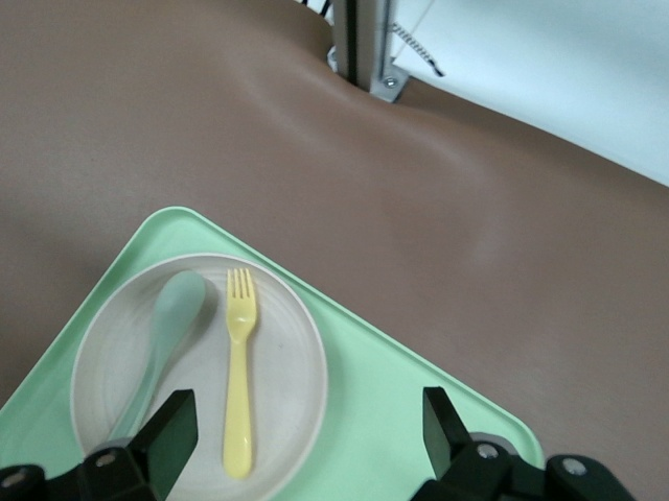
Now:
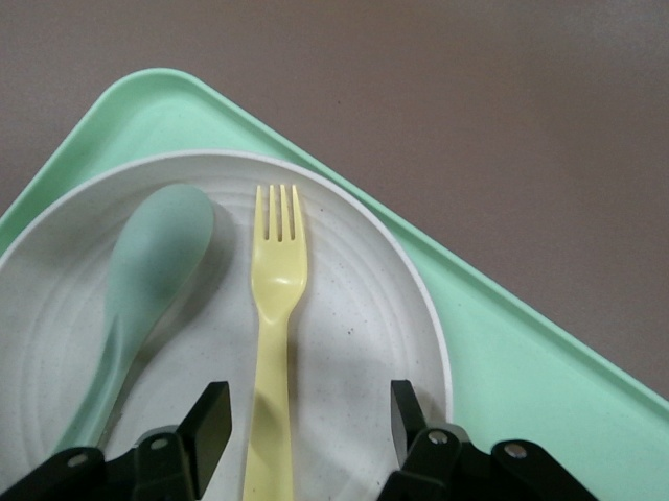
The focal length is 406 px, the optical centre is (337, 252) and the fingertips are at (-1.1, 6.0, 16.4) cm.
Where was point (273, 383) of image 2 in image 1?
[238, 374]
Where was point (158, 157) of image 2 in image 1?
[174, 258]
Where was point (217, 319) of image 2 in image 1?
[209, 341]
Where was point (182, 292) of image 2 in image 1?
[190, 328]
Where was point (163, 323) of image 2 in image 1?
[180, 344]
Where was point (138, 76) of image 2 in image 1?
[163, 212]
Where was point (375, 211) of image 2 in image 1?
[291, 280]
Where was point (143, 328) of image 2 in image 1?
[169, 348]
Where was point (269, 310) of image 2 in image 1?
[236, 335]
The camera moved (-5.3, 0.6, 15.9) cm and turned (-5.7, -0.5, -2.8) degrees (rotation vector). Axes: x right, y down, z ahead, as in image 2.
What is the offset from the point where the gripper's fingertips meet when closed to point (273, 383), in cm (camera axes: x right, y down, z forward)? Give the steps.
In image 1: (238, 374)
Lens distortion: small
Without the rotation = (238, 374) rotated by (5.7, 0.5, 2.8) degrees = (239, 326)
Disparity in y = 326 - 383 = -57 px
Pixels from centre = 326 - 252 = 74 px
Depth = (focal length * move down - pixels from centre * move ahead) / disparity = (406 * 0.6 - 74 * 15.9) / (-57) = (243.6 - 1176.6) / (-57) = -933 / (-57) = 16.4 cm
Right of the camera = (x - centre x) * depth / focal length = (273 - 337) * 16.4 / 406 = -2.6 cm
Down from the camera = (y - centre y) * depth / focal length = (383 - 252) * 16.4 / 406 = 5.3 cm
From the fingertips = (right, down, depth) - fingertips = (-2.6, 5.3, 16.4) - (-1.1, 6.0, 16.4) = (-1.5, -0.7, 0.0) cm
Between the fingers? yes
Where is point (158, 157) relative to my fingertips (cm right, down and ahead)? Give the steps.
In image 1: (174, 258)
Lens distortion: small
Without the rotation = (174, 258) rotated by (5.7, 0.5, 2.8) degrees = (178, 210)
Disparity in y = 210 - 157 = 53 px
Pixels from centre = 210 - 252 = -42 px
Depth = (focal length * move down - pixels from centre * move ahead) / disparity = (406 * 0.6 - (-42) * 15.9) / 53 = (243.6 - (-667.8)) / 53 = 911.4 / 53 = 17.2 cm
Right of the camera = (x - centre x) * depth / focal length = (158 - 337) * 17.2 / 406 = -7.6 cm
Down from the camera = (y - centre y) * depth / focal length = (157 - 252) * 17.2 / 406 = -4.0 cm
From the fingertips = (right, down, depth) - fingertips = (-7.6, -4.0, 17.2) - (-1.1, 6.0, 16.4) = (-6.5, -10.0, 0.8) cm
Between the fingers? no
